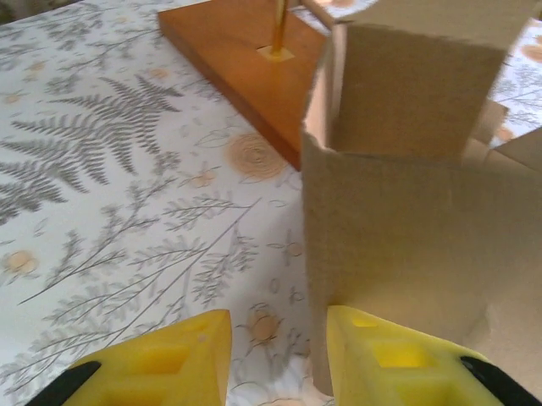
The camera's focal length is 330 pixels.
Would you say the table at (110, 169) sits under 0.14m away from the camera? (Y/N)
N
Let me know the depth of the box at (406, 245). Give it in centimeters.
Approx. 7.2cm
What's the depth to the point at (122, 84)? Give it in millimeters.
Approx. 266mm
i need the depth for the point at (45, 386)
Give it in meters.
Approx. 0.144m
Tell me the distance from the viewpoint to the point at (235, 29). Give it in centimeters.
Approx. 29.8cm
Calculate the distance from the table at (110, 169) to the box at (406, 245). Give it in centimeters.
Approx. 20.0cm
